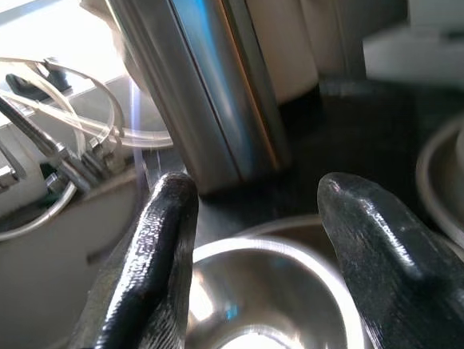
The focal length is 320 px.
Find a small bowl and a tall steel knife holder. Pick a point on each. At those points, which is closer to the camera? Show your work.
Small bowl: pixel (264, 298), depth ≈ 18.0 cm
Tall steel knife holder: pixel (209, 82), depth ≈ 28.3 cm
Depths: 18.0 < 28.3
Closer to the camera: small bowl
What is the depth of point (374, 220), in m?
0.068
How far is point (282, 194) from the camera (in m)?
0.307
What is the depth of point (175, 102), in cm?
29.6
